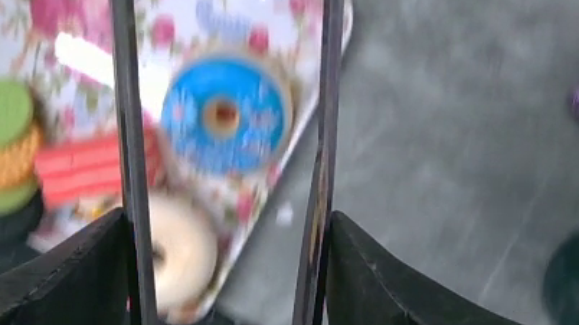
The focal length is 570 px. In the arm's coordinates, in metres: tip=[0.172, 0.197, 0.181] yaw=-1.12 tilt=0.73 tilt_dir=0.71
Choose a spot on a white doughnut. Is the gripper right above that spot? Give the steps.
White doughnut: at (183, 233)
Going straight down, the gripper lands at: (312, 130)
Gap right in the image: about -0.065 m
Gap up in the image: about -0.053 m
Image right, in the arm's axes = (cos(yaw), sin(yaw)) = (cos(-1.12), sin(-1.12)) = (0.436, -0.900)
Image up, in the arm's axes = (-sin(yaw), cos(yaw)) = (0.900, 0.436)
Move = gap right * image right + gap up * image up = -0.065 * (0.436, -0.900) + (-0.053) * (0.900, 0.436) = (-0.076, 0.035) m
New position = tip + move = (0.172, 0.197) + (-0.076, 0.035) = (0.096, 0.232) m
Length of the move = sqrt((-0.076)^2 + 0.035^2) = 0.084 m
Lined up (within 0.02 m)? 0.084 >= 0.02, so no
